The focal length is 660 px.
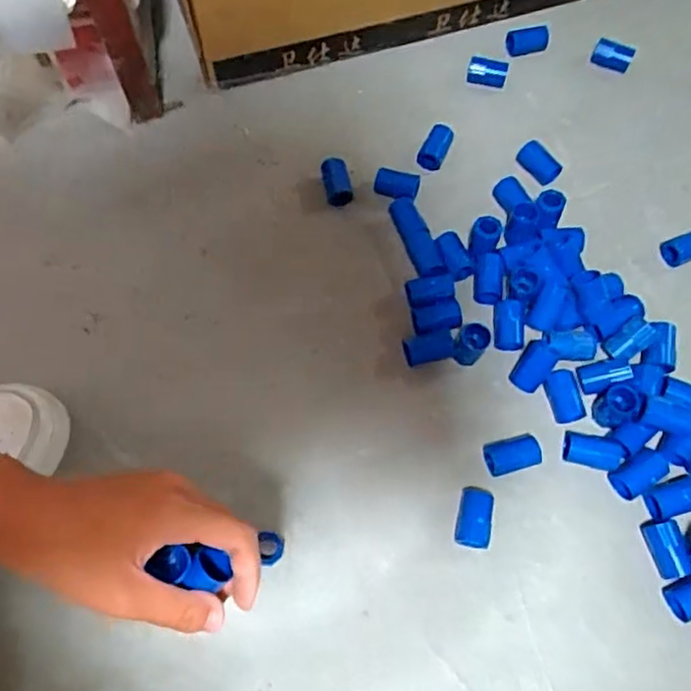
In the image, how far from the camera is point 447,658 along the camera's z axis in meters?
0.455

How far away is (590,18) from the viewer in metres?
0.708

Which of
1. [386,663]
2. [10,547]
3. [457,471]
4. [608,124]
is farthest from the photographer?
[608,124]

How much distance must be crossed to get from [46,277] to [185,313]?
0.124 m

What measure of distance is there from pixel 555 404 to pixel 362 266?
19.5 cm

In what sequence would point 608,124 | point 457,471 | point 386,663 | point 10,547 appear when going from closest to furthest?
1. point 10,547
2. point 386,663
3. point 457,471
4. point 608,124

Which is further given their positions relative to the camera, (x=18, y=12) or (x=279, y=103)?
(x=279, y=103)

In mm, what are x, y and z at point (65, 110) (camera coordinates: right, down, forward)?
(-270, -227, 637)

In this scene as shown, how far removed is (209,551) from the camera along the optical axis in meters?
0.344

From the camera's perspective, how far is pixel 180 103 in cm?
65.1

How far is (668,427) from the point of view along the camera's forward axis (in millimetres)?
490

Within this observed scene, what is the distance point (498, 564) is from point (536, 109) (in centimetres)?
42.8

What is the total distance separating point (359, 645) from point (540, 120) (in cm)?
49.3

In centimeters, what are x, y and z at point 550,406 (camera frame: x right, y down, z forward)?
(16.3, 4.8, 52.3)

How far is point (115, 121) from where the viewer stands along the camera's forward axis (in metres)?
0.646

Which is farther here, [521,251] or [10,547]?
[521,251]

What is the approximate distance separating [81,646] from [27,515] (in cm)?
20.3

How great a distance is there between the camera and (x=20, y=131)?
0.627m

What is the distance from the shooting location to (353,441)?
0.517 metres

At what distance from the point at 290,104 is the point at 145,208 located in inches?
7.15

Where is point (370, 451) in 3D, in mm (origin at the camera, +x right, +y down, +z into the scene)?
(19, 82, 515)

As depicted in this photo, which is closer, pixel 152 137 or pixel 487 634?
pixel 487 634

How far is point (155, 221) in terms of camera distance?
588 millimetres
